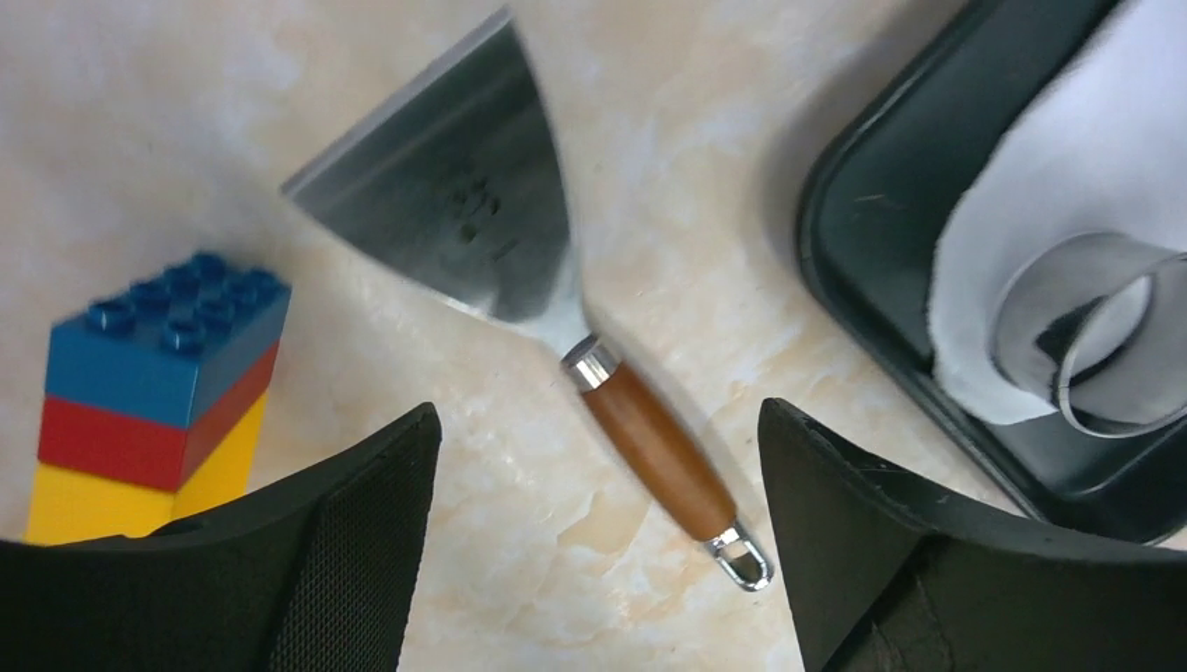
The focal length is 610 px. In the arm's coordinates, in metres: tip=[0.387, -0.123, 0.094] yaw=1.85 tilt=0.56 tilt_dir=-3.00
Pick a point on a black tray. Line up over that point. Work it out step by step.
Black tray: pixel (1102, 486)
Where the gripper would land: (586, 335)
Gap right in the image ≈ 0.240 m
Gap up in the image ≈ -0.085 m
Image right, in the arm's axes = (cos(yaw), sin(yaw)) = (cos(1.85), sin(1.85)) = (-0.276, 0.961)
Image up, in the arm's axes = (-sin(yaw), cos(yaw)) = (-0.961, -0.276)
Move = gap right × image right + gap up × image up = 0.240 × (-0.276, 0.961) + (-0.085) × (-0.961, -0.276) = (0.015, 0.254) m
Target = tip + move = (0.387, -0.123) + (0.015, 0.254) = (0.402, 0.131) m
Length of the move = √(0.015² + 0.254²) = 0.254 m
Already lined up (within 0.02 m)? 0.254 ≥ 0.02, so no
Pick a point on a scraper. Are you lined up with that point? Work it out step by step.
Scraper: pixel (434, 188)
Where the gripper would land: (586, 335)
Gap right in the image ≈ -0.048 m
Gap up in the image ≈ 0.049 m
Image right, in the arm's axes = (cos(yaw), sin(yaw)) = (cos(1.85), sin(1.85)) = (-0.276, 0.961)
Image up, in the arm's axes = (-sin(yaw), cos(yaw)) = (-0.961, -0.276)
Move = gap right × image right + gap up × image up = -0.048 × (-0.276, 0.961) + 0.049 × (-0.961, -0.276) = (-0.034, -0.060) m
Target = tip + move = (0.387, -0.123) + (-0.034, -0.060) = (0.353, -0.183) m
Length of the move = √((-0.034)² + (-0.060)²) = 0.069 m
Lined up (within 0.02 m)? 0.069 ≥ 0.02, so no
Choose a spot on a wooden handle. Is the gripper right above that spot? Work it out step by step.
Wooden handle: pixel (657, 448)
Where the gripper would land: (586, 335)
Gap right in the image ≈ 0.025 m
Gap up in the image ≈ -0.040 m
Image right, in the arm's axes = (cos(yaw), sin(yaw)) = (cos(1.85), sin(1.85)) = (-0.276, 0.961)
Image up, in the arm's axes = (-sin(yaw), cos(yaw)) = (-0.961, -0.276)
Move = gap right × image right + gap up × image up = 0.025 × (-0.276, 0.961) + (-0.040) × (-0.961, -0.276) = (0.032, 0.035) m
Target = tip + move = (0.387, -0.123) + (0.032, 0.035) = (0.419, -0.088) m
Length of the move = √(0.032² + 0.035²) = 0.047 m
Lined up (within 0.02 m)? 0.047 ≥ 0.02, so no
